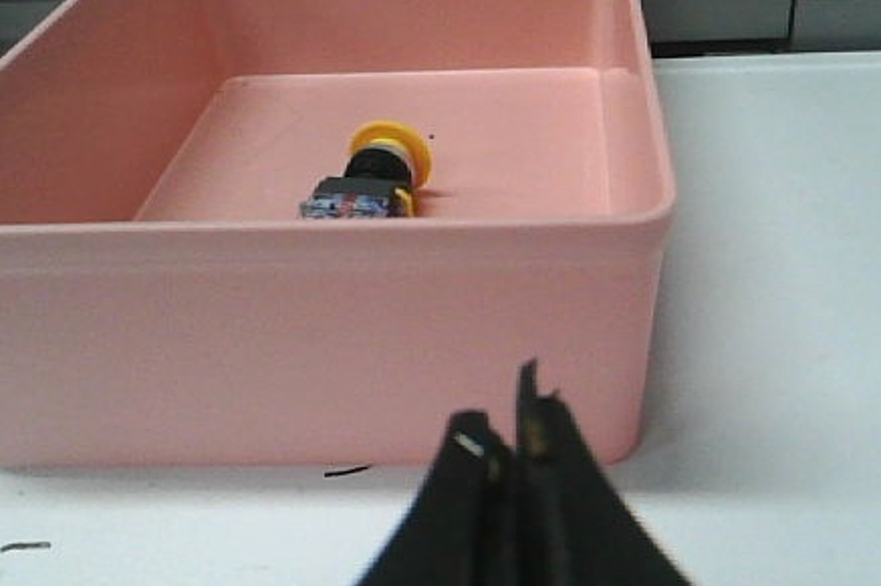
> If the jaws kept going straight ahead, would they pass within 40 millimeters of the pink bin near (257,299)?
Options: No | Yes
No
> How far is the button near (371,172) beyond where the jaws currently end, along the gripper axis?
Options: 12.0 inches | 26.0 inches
12.0 inches
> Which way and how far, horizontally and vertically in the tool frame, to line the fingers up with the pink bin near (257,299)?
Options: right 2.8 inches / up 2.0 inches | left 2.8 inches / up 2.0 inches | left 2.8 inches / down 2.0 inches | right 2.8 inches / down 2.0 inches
left 2.8 inches / down 2.0 inches
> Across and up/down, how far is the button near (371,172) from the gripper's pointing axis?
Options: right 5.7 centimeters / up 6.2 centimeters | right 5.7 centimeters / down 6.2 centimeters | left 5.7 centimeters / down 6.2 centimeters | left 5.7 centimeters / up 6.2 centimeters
left 5.7 centimeters / down 6.2 centimeters
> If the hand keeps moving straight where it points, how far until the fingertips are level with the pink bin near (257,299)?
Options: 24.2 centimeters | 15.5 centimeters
15.5 centimeters
